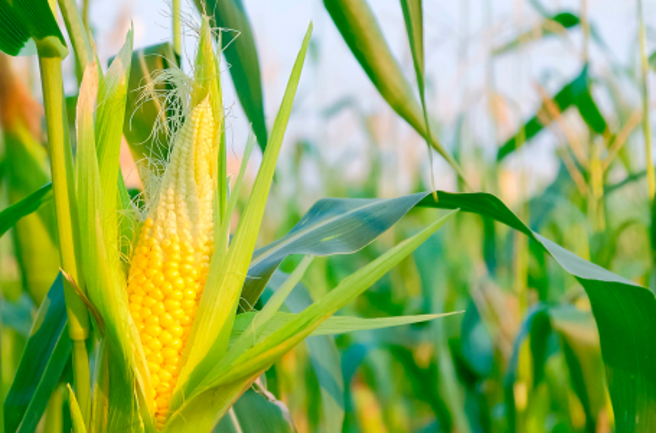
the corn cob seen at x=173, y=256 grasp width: 3.9 centimetres
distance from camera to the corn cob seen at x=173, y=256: 40.2 centimetres
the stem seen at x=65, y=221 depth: 39.6 centimetres
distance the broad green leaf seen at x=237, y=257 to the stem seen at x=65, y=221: 9.1 centimetres
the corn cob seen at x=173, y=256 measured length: 17.5 centimetres
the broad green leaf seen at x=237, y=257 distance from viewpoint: 39.7 centimetres
